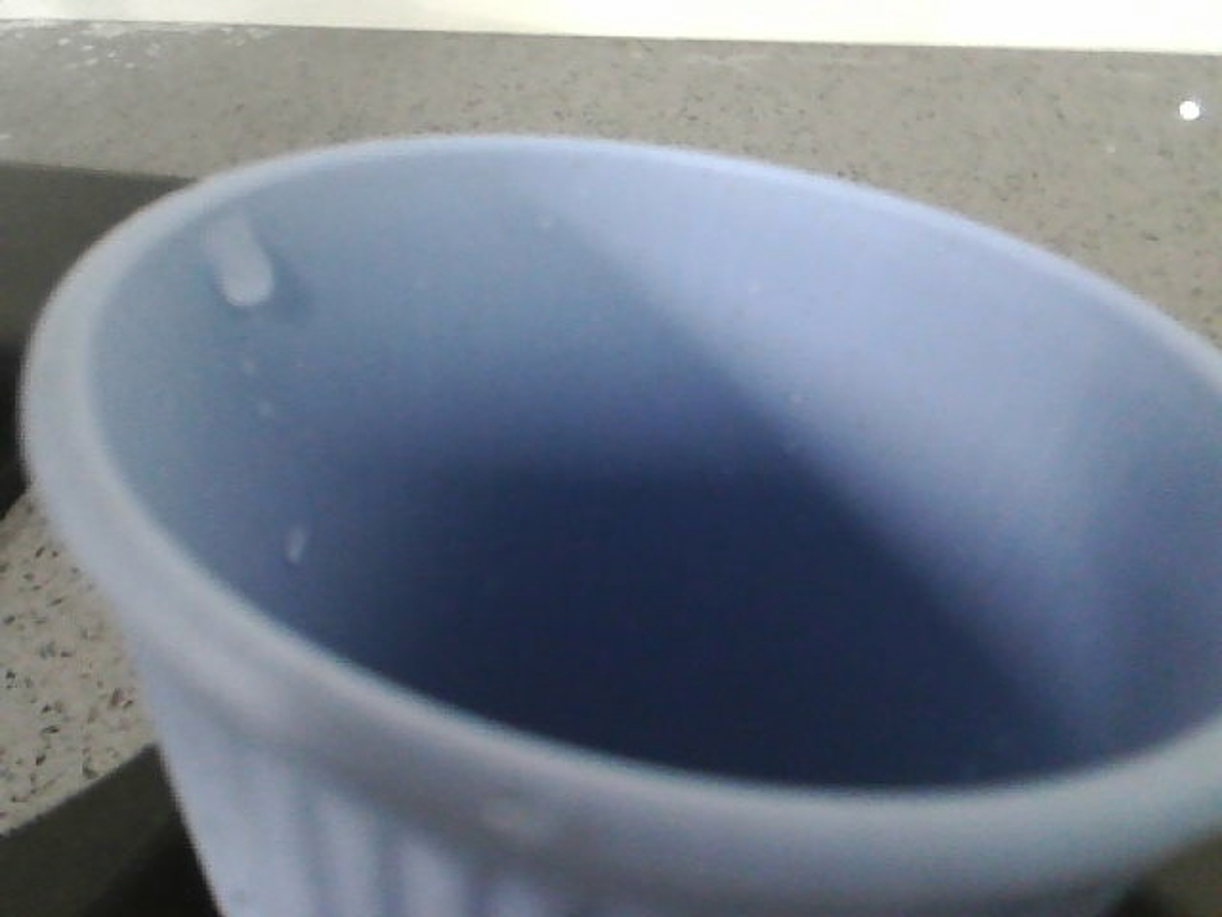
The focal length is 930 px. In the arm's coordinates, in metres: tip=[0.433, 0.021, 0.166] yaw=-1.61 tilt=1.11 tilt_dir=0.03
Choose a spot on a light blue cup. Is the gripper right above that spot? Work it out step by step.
Light blue cup: pixel (608, 530)
Going straight down, the gripper lands at: (642, 749)
Error right in the picture ≈ 0.000 m
Error up in the picture ≈ 0.016 m
Picture right, in the arm's axes = (cos(yaw), sin(yaw)) = (cos(-1.61), sin(-1.61)) = (-0.039, -0.999)
Picture up, in the arm's axes = (-sin(yaw), cos(yaw)) = (0.999, -0.039)
Move = error right · picture right + error up · picture up = 0.000 · (-0.039, -0.999) + 0.016 · (0.999, -0.039) = (0.016, -0.001) m
New position = tip + move = (0.433, 0.021) + (0.016, -0.001) = (0.449, 0.020) m
Distance to move = √(0.016² + (-0.001)²) = 0.016 m
Lined up (within 0.02 m)? 0.016 < 0.02, so yes
